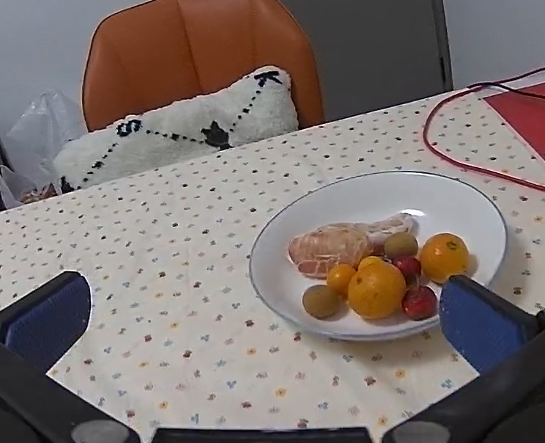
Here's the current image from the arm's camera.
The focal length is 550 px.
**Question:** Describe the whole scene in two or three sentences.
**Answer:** A table is covered with a cream cloth with small colored motifs, and a white dish of mixed fruit rests on it. Behind the table is an orange-brown chair with a fluffy white cushion on it. A red cable lies on the right side of the table, and two dark gripper fingers show at the bottom corners.

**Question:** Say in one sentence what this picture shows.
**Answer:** A robot gripper's view of a table with a patterned cloth, where a white plate holds several kinds of fruit.

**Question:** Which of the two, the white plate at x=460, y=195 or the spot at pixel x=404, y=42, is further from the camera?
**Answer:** The spot at pixel x=404, y=42.

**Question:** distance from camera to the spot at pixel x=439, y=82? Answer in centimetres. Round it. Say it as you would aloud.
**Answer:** Two hundred seventeen centimetres.

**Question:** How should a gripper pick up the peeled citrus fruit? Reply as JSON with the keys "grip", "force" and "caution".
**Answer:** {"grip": "close the fingers gently around both sides of the fruit", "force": "low", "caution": "it has no peel to protect it, so squeezing hard could crush it or make it drip"}

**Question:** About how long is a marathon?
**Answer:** A marathon is about 42.2 kilometers long.

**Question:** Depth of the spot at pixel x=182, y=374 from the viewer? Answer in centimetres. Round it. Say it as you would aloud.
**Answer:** Forty-one centimetres.

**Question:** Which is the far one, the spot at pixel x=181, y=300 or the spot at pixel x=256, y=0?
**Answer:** The spot at pixel x=256, y=0.

